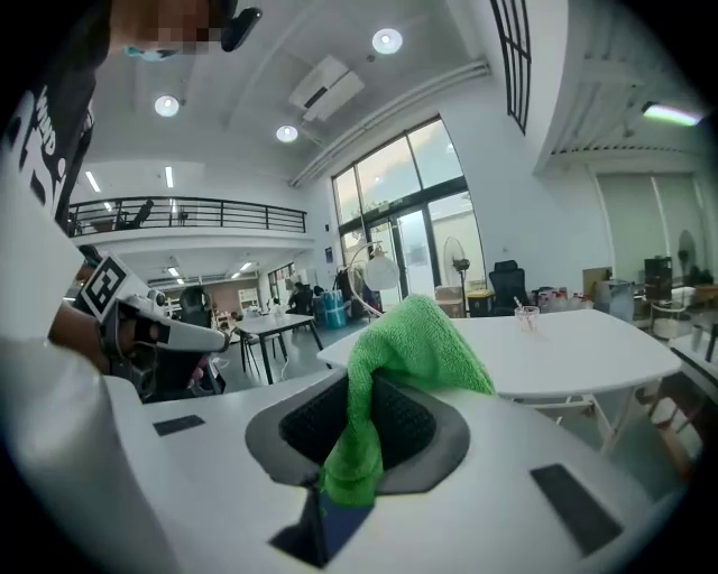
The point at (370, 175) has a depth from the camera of 161 in.
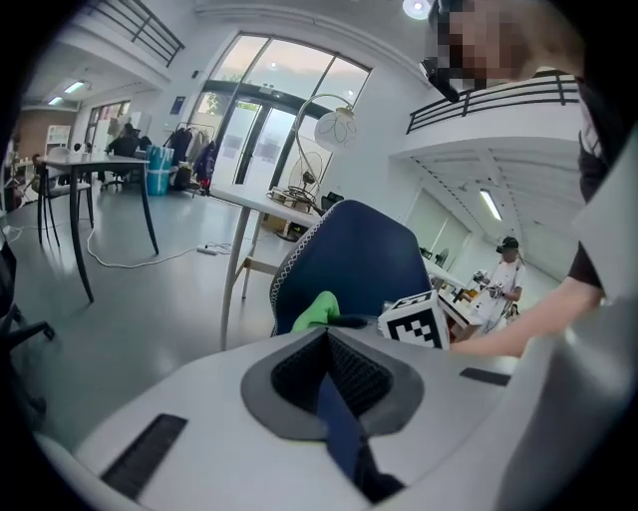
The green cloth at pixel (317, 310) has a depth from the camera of 10 in.
